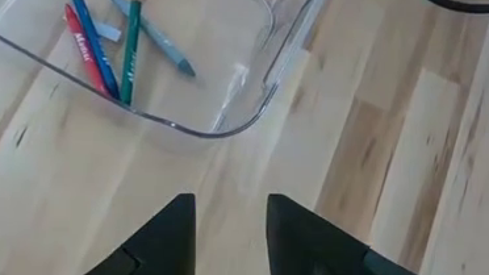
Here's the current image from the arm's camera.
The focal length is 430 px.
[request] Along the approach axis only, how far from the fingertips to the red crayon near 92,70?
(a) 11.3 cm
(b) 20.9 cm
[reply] (b) 20.9 cm
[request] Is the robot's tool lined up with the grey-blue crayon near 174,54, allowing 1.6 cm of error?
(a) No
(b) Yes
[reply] (a) No
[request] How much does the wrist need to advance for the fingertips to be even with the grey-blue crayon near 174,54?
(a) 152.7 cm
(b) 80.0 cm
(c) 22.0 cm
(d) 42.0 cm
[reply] (c) 22.0 cm
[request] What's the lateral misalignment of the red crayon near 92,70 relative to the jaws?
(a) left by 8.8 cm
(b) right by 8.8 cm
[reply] (a) left by 8.8 cm
